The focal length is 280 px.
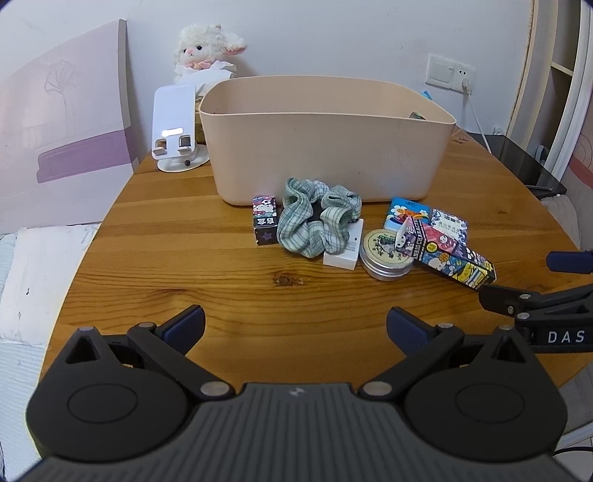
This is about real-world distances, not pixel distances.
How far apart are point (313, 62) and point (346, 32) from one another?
11.8 cm

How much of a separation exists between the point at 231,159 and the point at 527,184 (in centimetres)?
68.8

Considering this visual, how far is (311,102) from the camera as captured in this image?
1.336ft

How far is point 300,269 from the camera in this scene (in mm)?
259

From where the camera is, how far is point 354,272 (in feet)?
0.843

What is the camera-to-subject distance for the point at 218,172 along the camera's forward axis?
0.283 meters

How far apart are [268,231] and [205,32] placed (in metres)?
0.478

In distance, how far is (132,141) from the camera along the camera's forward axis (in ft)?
1.956

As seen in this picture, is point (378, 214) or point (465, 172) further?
point (465, 172)

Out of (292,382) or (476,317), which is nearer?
(292,382)

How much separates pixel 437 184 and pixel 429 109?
0.381ft

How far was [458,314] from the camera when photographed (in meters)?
0.220

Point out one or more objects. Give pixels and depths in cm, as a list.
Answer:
- wooden bench (185,260): 26.2 cm
- beige plastic tub (326,137): 25.0 cm

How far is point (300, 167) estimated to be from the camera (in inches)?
10.82

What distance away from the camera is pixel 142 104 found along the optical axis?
588mm

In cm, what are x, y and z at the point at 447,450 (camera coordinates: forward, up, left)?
(3.6, -4.0, -2.9)

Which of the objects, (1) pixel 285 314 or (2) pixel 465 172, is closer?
(1) pixel 285 314

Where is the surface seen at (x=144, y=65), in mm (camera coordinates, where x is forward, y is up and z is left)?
(516, 444, 386)
